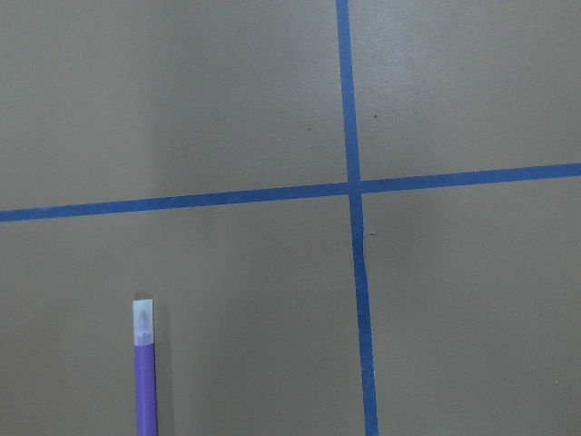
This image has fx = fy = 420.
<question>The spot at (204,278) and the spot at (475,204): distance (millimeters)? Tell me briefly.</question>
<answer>Estimated: 224 mm.</answer>
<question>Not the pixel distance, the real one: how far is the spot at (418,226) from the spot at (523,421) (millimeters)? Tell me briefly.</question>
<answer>Best guess: 164 mm.</answer>
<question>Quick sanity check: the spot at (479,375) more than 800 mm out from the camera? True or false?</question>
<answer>false</answer>
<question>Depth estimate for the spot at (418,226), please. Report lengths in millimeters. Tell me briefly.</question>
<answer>Roughly 331 mm.</answer>
